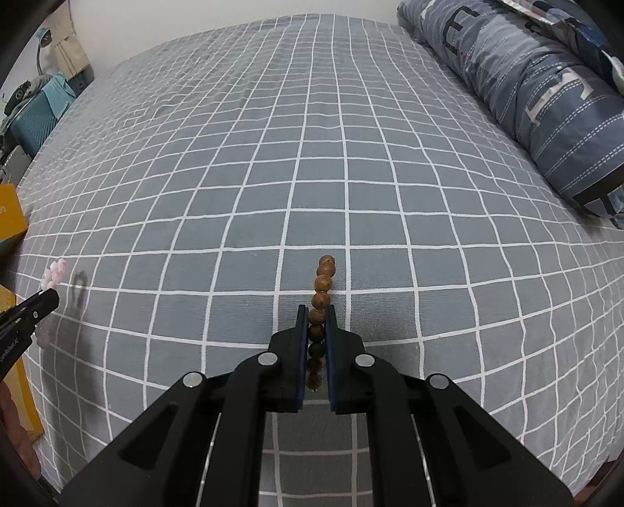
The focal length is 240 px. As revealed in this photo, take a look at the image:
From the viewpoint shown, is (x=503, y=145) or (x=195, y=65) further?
(x=195, y=65)

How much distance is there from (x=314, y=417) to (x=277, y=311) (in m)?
0.075

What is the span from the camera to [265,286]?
0.544ft

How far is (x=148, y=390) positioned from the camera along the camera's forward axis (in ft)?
0.397

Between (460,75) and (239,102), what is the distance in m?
0.538

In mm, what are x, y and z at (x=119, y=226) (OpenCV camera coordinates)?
(-217, -30, 194)

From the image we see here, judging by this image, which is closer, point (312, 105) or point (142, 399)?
point (142, 399)

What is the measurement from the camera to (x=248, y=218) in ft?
0.644

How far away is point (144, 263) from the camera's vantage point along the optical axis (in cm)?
17.2

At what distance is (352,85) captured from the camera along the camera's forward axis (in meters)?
0.349

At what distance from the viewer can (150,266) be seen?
17.0 centimetres

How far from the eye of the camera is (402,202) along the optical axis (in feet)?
0.678

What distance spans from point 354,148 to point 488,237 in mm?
170

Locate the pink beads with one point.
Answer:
(55, 271)

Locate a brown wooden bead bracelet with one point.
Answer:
[323,281]

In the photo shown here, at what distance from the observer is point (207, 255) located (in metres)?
0.178

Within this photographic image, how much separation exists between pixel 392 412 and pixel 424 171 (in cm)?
24.4

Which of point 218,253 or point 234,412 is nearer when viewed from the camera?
point 234,412

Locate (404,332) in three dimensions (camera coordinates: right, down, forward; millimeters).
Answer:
(59, 53, 150)
